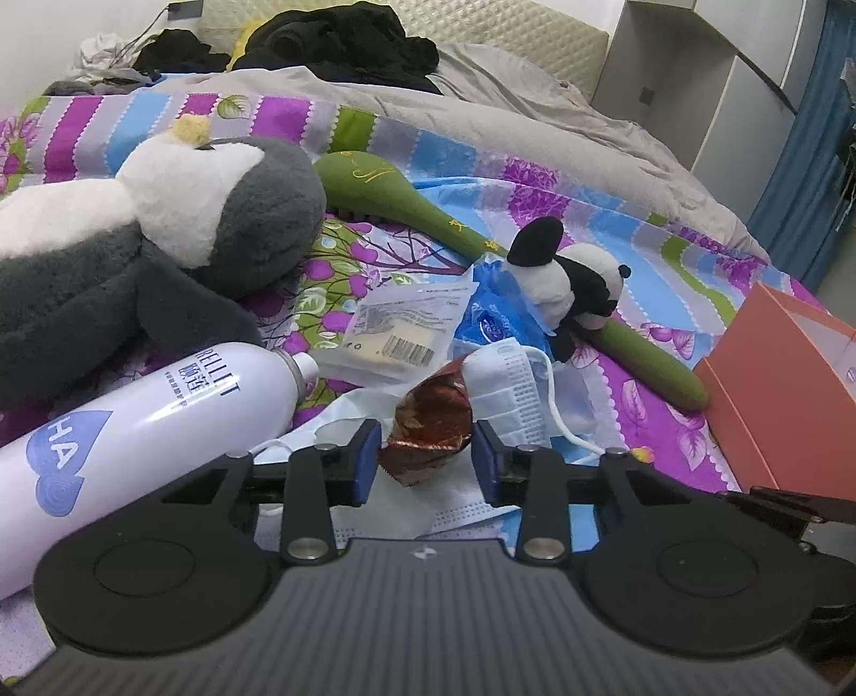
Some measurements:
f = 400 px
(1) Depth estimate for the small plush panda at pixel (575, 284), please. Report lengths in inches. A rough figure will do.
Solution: Around 10 inches.
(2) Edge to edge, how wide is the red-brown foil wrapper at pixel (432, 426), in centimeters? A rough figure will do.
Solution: 3 centimeters wide.
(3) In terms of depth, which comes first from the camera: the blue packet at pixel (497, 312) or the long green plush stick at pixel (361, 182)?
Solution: The blue packet is closer.
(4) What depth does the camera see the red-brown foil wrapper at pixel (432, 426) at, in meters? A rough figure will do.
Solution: The red-brown foil wrapper at pixel (432, 426) sits about 0.16 meters away.
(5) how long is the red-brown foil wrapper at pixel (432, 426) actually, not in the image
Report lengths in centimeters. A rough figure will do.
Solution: Probably 5 centimeters.
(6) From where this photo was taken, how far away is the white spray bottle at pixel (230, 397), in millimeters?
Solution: Close to 156 millimeters.
